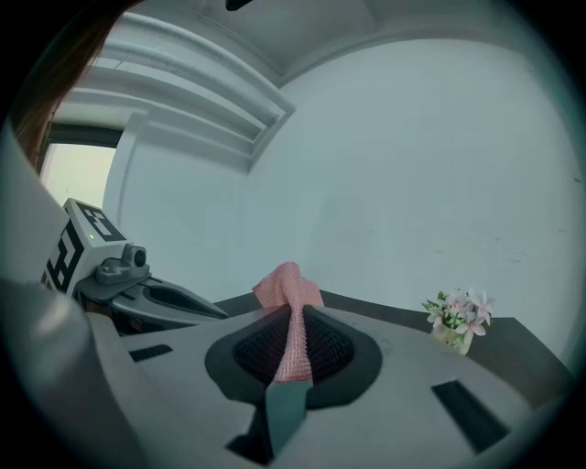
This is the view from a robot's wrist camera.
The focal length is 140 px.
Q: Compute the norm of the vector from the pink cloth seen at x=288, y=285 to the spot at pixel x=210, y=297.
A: Straight line: 1208 mm.
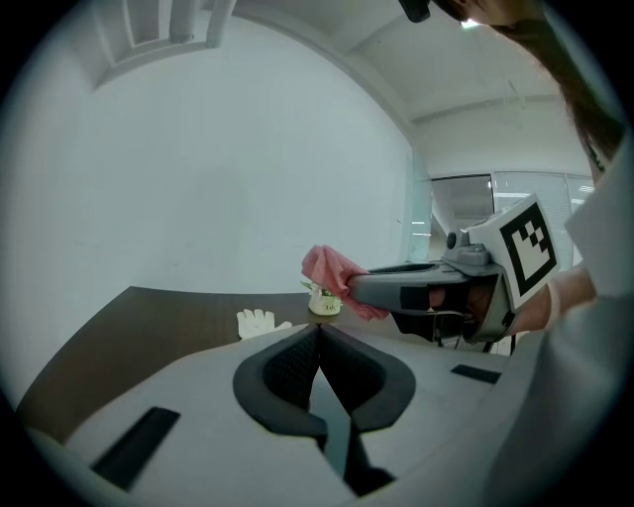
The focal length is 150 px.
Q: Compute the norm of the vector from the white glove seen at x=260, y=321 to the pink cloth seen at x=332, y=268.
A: Straight line: 392 mm.
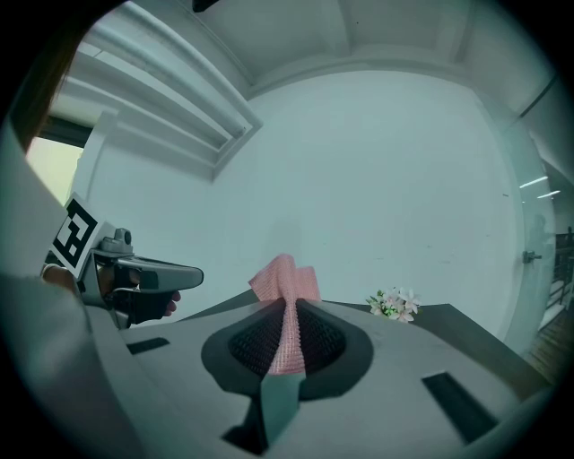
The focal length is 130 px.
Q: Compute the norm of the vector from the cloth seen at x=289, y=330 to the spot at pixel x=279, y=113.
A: Straight line: 1404 mm.
